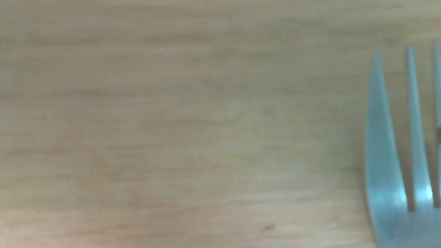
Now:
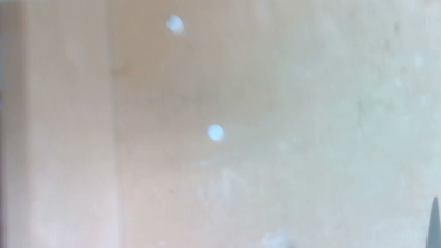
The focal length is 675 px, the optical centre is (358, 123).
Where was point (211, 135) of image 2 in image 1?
out of view
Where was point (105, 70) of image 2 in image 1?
out of view
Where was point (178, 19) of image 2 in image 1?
out of view
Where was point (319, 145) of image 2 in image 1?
out of view
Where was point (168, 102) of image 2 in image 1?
out of view
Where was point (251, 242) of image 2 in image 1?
out of view
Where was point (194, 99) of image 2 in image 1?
out of view
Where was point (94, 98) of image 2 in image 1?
out of view
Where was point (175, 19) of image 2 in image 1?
out of view
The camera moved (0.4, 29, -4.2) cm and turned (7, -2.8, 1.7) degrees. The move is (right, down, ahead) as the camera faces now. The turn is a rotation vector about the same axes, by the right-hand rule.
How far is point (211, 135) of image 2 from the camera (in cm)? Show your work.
Same point in image 1: out of view, so can't triangulate
Depth by eye: about 35.5 cm
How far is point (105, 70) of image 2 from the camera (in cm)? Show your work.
Same point in image 1: out of view, so can't triangulate
Depth by eye: about 35.8 cm
